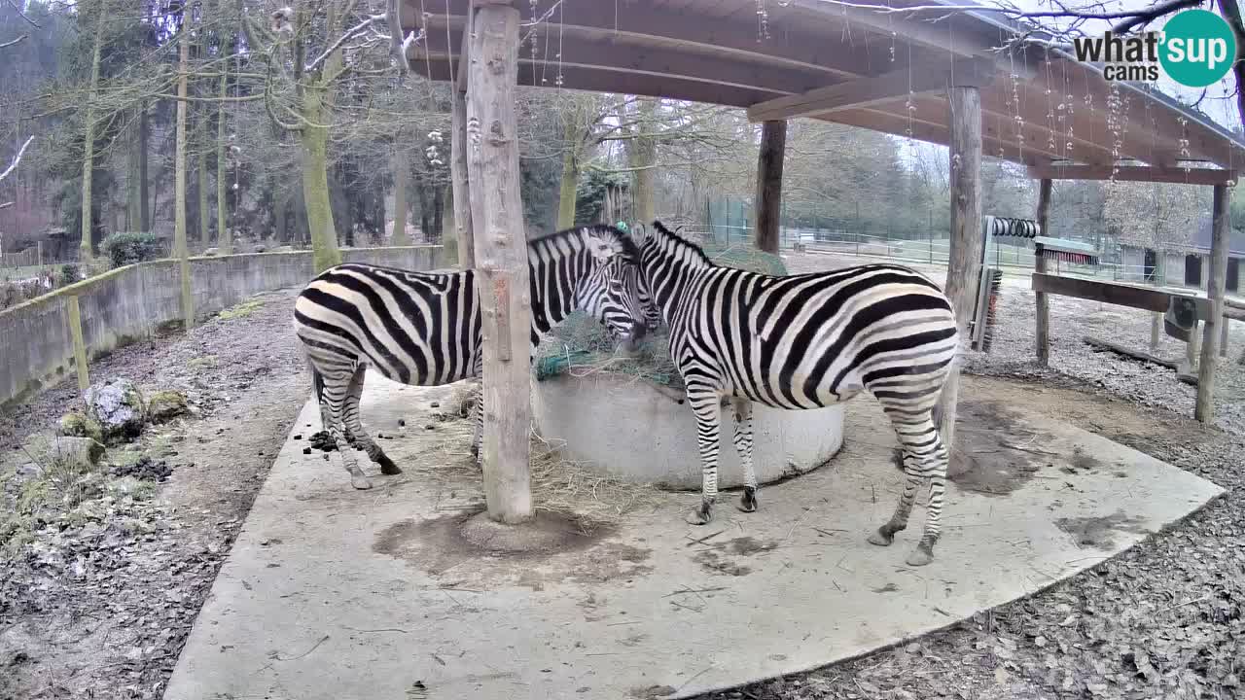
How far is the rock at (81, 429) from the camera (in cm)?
660.9
